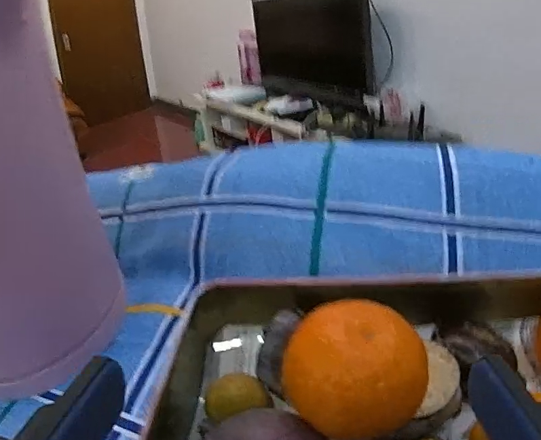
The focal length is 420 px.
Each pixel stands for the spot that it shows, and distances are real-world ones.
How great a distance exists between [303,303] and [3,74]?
0.580 ft

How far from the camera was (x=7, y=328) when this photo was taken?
0.580ft

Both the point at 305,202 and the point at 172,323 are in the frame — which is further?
the point at 305,202

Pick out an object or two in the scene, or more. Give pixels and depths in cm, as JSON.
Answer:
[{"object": "large orange", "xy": [353, 369], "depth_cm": 11.3}]

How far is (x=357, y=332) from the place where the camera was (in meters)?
0.12

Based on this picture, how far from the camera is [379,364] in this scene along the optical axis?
0.370 ft

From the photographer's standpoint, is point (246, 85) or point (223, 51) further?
point (223, 51)

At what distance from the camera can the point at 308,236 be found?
24.4 cm

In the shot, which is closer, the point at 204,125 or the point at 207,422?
the point at 207,422

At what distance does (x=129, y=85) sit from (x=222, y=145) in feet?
7.49

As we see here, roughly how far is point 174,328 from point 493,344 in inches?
6.66

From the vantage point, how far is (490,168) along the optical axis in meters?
0.24

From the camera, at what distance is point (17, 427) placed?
0.17m

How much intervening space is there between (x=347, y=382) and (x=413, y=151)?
19.6 centimetres

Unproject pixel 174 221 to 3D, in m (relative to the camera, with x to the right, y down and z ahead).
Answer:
(-0.066, 0.001, 0.279)

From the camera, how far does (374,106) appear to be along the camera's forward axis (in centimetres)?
148.4

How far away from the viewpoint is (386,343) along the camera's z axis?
11.7 centimetres

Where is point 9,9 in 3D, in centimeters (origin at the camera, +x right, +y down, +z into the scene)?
(-11.8, -9.5, 14.2)
